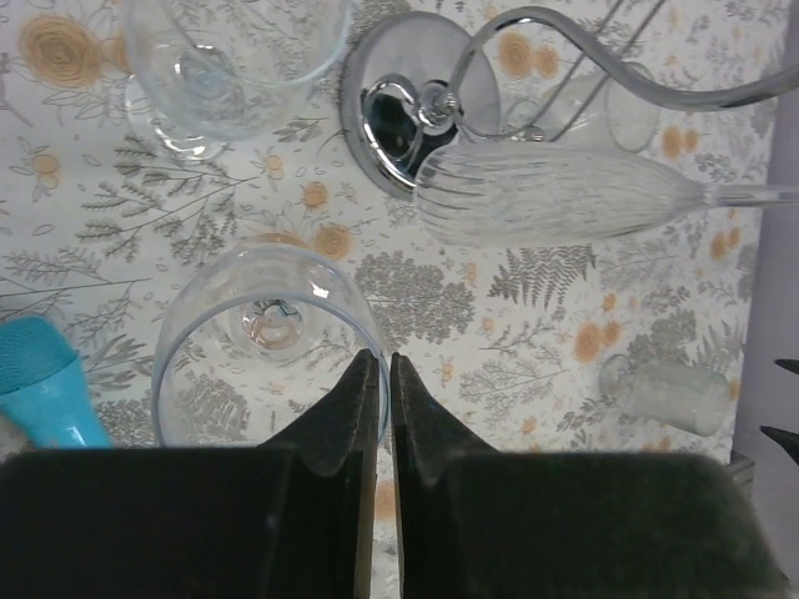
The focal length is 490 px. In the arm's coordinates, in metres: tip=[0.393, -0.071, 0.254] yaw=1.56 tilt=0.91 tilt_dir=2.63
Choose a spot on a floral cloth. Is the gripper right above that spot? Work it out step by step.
Floral cloth: at (508, 333)
Where the gripper would land: (219, 297)
Error right in the image ≈ 0.279 m
Error up in the image ≈ -0.050 m
Image right, in the arm's axes = (cos(yaw), sin(yaw)) = (cos(1.56), sin(1.56)) = (0.011, 1.000)
Image up, in the arm's axes = (-sin(yaw), cos(yaw)) = (-1.000, 0.011)
Move = error right × image right + error up × image up = 0.279 × (0.011, 1.000) + (-0.050) × (-1.000, 0.011) = (0.053, 0.278) m
Target = tip + move = (0.393, -0.071) + (0.053, 0.278) = (0.446, 0.207) m
Length of the move = √(0.053² + 0.278²) = 0.283 m
Lined up (within 0.02 m)? 0.283 ≥ 0.02, so no
